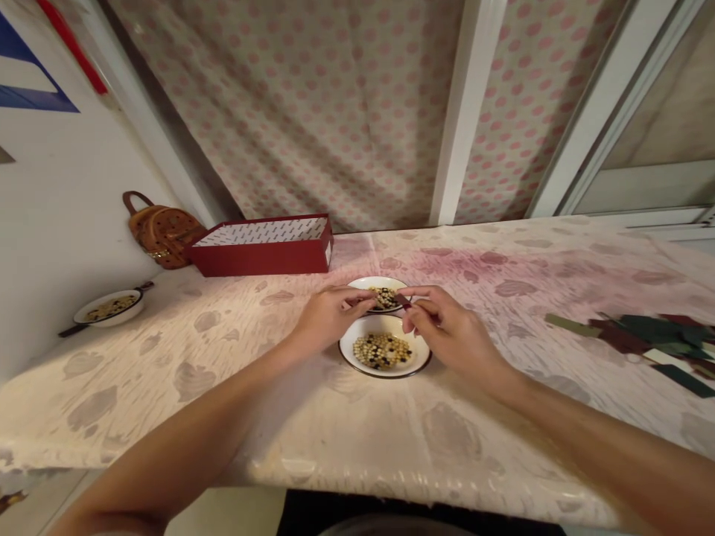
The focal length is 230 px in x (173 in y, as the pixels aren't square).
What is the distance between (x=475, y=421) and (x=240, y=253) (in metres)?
0.52

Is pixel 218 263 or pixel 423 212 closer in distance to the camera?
pixel 218 263

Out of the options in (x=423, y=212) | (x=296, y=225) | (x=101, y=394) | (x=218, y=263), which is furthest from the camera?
(x=423, y=212)

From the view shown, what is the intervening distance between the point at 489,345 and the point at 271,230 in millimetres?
608

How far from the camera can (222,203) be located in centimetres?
85.2

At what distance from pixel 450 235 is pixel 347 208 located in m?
0.37

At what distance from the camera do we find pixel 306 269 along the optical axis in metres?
0.53

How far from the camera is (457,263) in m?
0.55

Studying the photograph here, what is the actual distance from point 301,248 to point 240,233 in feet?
0.94

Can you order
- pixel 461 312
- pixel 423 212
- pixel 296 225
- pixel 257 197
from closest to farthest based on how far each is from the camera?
pixel 461 312
pixel 296 225
pixel 257 197
pixel 423 212

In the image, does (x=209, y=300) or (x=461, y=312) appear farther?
(x=209, y=300)

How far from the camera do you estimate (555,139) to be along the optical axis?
677mm

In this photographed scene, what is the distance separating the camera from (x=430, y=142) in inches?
26.68

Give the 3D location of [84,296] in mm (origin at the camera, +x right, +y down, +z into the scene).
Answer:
(-571, 80, 406)

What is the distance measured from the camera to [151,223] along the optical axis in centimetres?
51.2

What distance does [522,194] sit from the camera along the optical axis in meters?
0.82

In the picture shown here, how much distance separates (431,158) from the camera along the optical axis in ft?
2.34

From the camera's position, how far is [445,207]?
0.72 m

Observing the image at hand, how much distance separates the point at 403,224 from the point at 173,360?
84.9 centimetres

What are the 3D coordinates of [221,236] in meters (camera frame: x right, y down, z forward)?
(-0.398, -0.124, 0.624)

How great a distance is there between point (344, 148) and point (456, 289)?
0.59 meters

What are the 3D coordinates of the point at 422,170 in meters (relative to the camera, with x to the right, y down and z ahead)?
(0.191, -0.393, 0.738)

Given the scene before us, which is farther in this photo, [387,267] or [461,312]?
[387,267]
